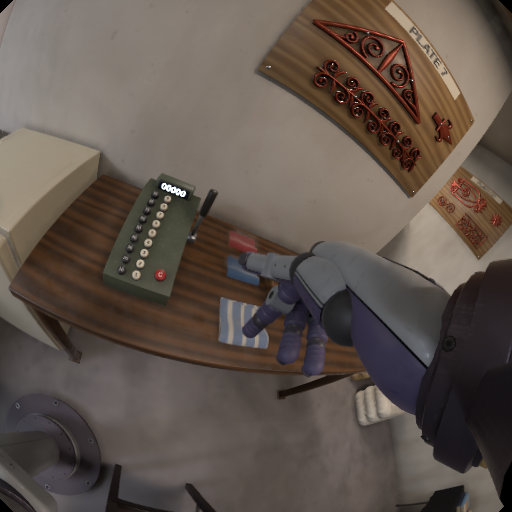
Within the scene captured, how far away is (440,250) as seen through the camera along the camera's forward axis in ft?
5.660

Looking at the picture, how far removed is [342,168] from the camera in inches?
30.03

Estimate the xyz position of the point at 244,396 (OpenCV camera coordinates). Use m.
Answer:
(-0.073, 0.888, 1.141)

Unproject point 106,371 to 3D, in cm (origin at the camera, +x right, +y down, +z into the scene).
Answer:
(-79.4, 61.3, 81.5)

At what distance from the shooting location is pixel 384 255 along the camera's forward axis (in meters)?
2.448

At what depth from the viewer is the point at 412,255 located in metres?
2.059

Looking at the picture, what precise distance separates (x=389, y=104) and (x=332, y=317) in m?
0.884

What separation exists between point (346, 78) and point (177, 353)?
3.175ft

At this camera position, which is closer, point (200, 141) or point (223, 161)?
point (200, 141)

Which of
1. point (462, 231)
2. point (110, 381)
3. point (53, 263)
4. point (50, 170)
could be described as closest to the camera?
point (53, 263)

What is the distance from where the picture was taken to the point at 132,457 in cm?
57.5

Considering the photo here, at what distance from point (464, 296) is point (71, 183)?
88.0 centimetres

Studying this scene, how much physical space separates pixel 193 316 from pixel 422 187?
1.160 metres

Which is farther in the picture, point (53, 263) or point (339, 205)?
point (339, 205)

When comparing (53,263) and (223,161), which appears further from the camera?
(223,161)

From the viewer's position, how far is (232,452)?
84.1 centimetres

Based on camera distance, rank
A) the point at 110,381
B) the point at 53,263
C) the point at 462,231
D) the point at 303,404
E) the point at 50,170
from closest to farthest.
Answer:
the point at 53,263
the point at 50,170
the point at 110,381
the point at 303,404
the point at 462,231

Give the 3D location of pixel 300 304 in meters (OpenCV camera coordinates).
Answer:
(0.036, 0.039, 0.166)

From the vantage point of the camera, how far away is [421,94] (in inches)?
18.86

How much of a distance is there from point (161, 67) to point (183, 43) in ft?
0.360

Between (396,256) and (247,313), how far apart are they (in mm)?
2429

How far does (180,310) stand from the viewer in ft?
1.747

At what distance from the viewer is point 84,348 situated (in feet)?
2.669
